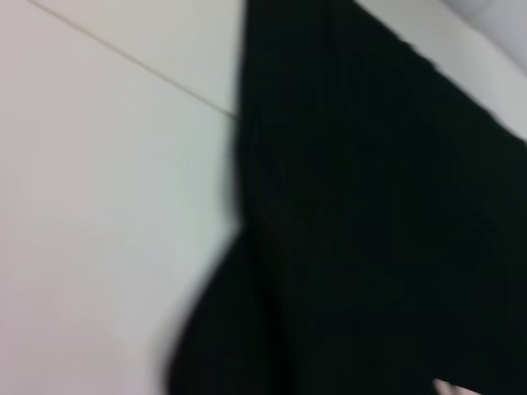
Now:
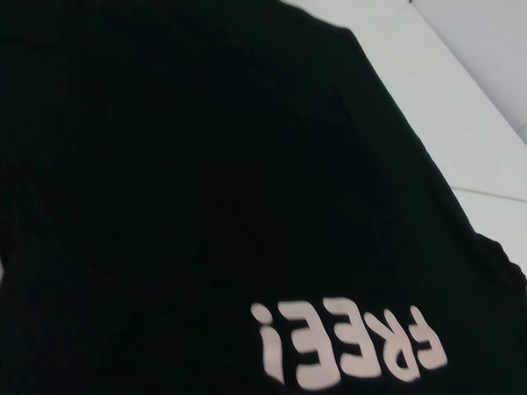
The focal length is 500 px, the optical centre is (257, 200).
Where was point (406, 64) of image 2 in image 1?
out of view
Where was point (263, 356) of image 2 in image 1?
out of view
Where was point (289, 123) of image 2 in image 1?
[478, 223]
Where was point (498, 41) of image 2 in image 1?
out of view
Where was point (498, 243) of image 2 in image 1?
out of view
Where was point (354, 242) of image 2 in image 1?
[519, 352]
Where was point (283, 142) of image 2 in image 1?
[472, 239]
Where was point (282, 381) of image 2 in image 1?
out of view
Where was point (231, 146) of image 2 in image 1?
[433, 230]
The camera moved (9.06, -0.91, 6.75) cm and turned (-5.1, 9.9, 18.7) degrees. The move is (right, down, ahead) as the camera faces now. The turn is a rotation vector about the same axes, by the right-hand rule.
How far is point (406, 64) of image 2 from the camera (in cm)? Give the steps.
Match in image 1: out of view, so can't triangulate
Estimated depth ≈ 79.0 cm
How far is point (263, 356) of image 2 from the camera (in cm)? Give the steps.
Match in image 1: out of view, so can't triangulate
Estimated depth ≈ 27.8 cm
